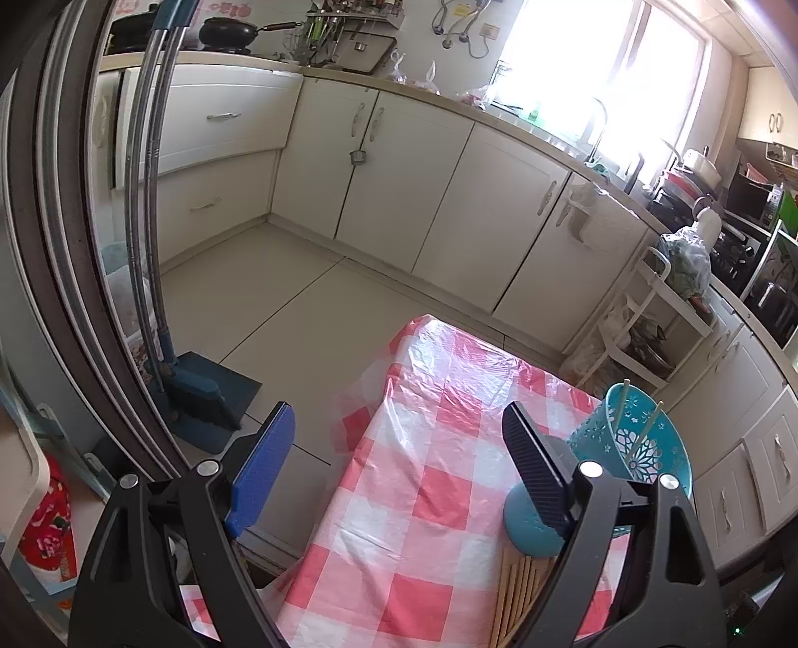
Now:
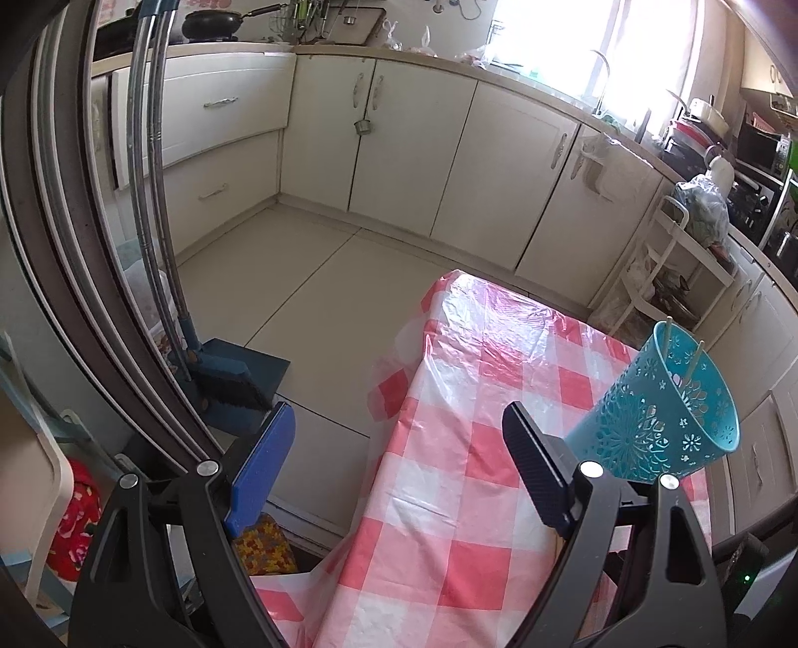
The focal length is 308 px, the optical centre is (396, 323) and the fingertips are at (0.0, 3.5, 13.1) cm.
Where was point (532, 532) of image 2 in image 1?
[475, 572]
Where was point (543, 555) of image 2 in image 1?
[486, 592]
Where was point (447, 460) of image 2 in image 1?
[395, 500]
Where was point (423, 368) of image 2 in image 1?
[381, 411]
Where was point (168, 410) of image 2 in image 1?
[137, 417]
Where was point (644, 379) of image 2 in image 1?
[591, 440]
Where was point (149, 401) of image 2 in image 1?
[120, 406]
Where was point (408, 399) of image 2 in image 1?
[364, 439]
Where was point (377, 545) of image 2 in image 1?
[323, 570]
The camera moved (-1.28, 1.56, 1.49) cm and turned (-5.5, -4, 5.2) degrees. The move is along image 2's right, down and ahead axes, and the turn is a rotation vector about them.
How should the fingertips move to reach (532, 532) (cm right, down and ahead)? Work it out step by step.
Same point in image 1: (475, 572)
Lens distortion: too large to triangulate
Depth ≈ 19.8 cm
Right of the camera ≈ 11.6 cm
Down from the camera ≈ 17.8 cm
Offset = (right, down, depth) - fingertips = (11.6, 17.8, 19.8) - (0.0, 3.5, 13.1) = (11.6, 14.3, 6.7) cm
Between the fingers? no
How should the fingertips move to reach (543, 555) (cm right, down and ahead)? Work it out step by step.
Same point in image 1: (486, 592)
Lens distortion: too large to triangulate
Depth ≈ 18.2 cm
Right of the camera ≈ 12.4 cm
Down from the camera ≈ 19.5 cm
Offset = (right, down, depth) - fingertips = (12.4, 19.5, 18.2) - (0.0, 3.5, 13.1) = (12.4, 16.0, 5.1) cm
Between the fingers? no
